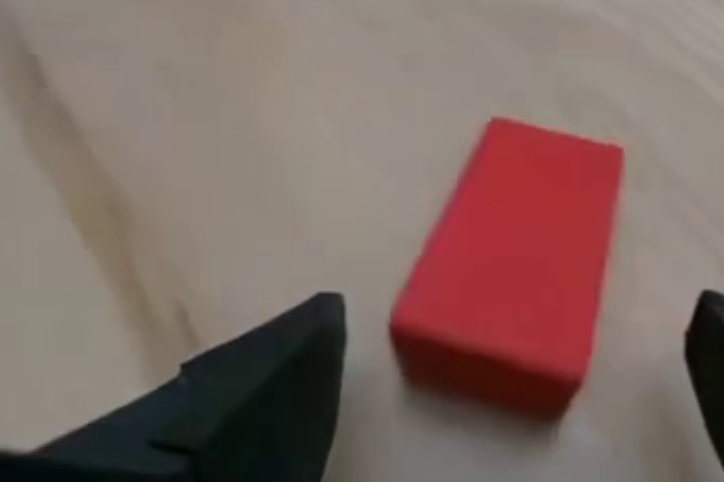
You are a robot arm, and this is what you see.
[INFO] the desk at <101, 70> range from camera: 6 inches
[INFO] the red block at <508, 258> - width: 1 inch
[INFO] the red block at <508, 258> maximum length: 2 inches
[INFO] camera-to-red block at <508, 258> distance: 4 inches
